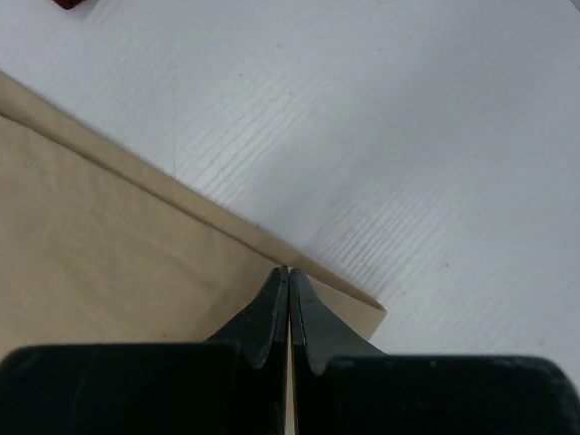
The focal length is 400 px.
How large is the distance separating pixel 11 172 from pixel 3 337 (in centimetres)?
8.3

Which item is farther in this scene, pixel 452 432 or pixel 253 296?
pixel 253 296

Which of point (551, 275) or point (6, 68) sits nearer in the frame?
point (6, 68)

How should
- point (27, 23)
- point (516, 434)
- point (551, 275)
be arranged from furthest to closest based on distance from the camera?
point (551, 275), point (27, 23), point (516, 434)

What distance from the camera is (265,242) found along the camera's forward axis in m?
0.194

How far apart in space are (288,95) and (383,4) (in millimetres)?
60

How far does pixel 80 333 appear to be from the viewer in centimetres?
19.6

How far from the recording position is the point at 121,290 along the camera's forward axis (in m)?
0.194

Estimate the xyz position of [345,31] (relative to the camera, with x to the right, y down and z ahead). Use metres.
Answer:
(0.026, -0.086, 0.184)

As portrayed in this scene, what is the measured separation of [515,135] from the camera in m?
0.194

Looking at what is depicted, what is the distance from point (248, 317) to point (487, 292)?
157 mm

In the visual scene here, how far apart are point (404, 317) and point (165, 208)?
0.431 feet

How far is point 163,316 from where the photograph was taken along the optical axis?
7.75 inches

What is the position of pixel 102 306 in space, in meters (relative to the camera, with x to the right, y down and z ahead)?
(-0.093, 0.044, 0.195)

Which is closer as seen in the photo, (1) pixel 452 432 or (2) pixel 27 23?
(1) pixel 452 432

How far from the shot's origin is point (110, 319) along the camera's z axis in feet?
0.642

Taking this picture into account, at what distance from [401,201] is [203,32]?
122mm

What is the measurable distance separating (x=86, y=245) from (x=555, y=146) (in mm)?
236

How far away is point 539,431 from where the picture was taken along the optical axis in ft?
0.095

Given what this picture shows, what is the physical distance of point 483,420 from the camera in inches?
1.16

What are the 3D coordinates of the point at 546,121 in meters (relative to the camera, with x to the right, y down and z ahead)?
(0.126, -0.047, 0.193)

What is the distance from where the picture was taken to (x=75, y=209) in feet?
0.619

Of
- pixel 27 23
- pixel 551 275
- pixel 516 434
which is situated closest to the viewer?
pixel 516 434
